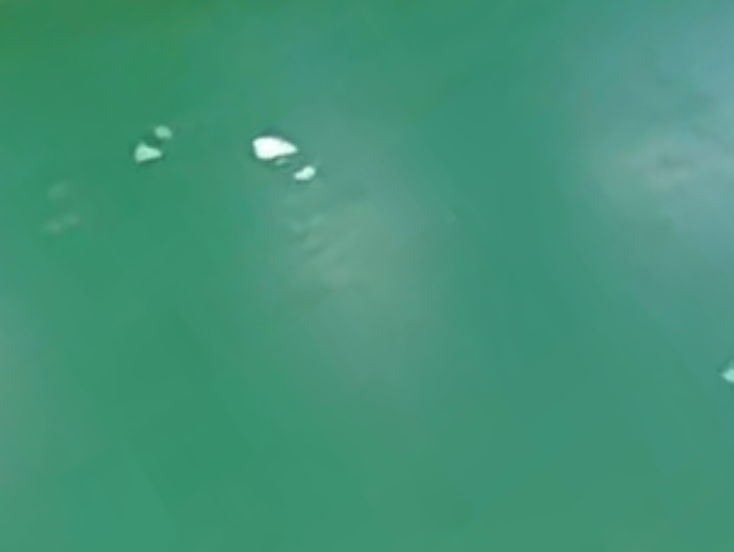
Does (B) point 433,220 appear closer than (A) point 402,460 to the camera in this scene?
No

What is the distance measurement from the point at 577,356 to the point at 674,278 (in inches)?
1.65

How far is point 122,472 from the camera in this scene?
1.699 feet

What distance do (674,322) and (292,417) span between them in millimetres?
125

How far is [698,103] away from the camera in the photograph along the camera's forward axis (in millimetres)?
587

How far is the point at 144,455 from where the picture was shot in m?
0.52

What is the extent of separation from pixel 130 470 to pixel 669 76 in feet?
0.79

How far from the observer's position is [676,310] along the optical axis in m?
0.53

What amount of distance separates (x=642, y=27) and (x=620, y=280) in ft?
0.41

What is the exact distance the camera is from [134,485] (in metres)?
0.52

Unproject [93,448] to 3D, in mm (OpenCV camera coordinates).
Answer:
(-84, 53, 523)

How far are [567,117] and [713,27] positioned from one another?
0.07m

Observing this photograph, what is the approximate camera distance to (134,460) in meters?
0.52

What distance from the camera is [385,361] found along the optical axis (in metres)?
0.54

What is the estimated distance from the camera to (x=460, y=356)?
0.54m

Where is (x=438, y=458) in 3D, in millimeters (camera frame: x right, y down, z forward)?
(22, 56, 514)

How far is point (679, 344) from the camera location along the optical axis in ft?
1.72

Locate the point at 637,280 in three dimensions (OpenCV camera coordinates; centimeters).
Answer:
(8.8, 0.2, 53.5)

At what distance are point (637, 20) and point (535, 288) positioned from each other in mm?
136

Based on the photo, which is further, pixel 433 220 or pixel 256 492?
pixel 433 220
